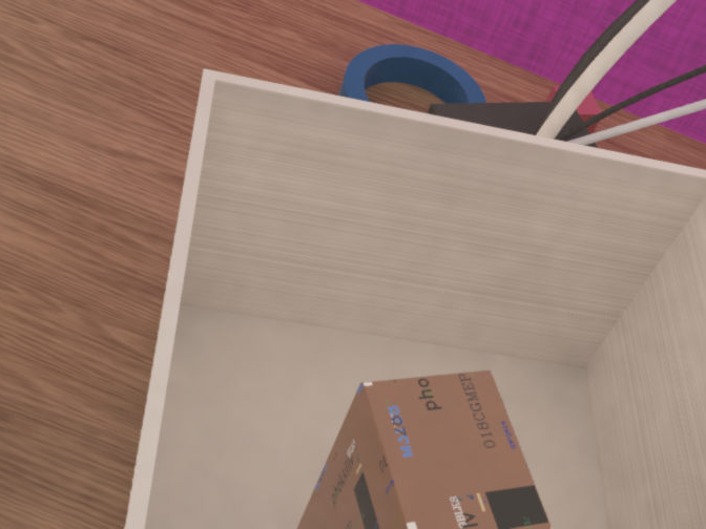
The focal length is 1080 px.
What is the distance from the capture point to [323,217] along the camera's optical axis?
55.3 centimetres

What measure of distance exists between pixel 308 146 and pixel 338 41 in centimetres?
30.5

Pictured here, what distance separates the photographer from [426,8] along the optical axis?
1.008m

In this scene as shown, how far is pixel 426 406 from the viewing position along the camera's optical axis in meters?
0.418

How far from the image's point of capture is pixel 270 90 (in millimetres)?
489

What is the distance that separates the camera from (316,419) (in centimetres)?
58.2

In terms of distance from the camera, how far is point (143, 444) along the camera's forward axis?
36.2 centimetres

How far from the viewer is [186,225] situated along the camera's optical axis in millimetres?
427

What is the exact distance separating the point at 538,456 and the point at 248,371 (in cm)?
16.9

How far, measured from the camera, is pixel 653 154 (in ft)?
2.638

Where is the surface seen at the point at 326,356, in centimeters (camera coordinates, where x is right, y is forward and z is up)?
(-1.5, 61.1, -5.2)

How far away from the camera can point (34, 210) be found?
632 millimetres

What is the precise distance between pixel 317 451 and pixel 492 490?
18.4cm

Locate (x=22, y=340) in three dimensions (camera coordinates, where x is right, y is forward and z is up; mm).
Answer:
(-174, 575, -40)

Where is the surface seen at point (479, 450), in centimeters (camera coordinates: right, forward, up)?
(4.8, 41.0, -7.1)
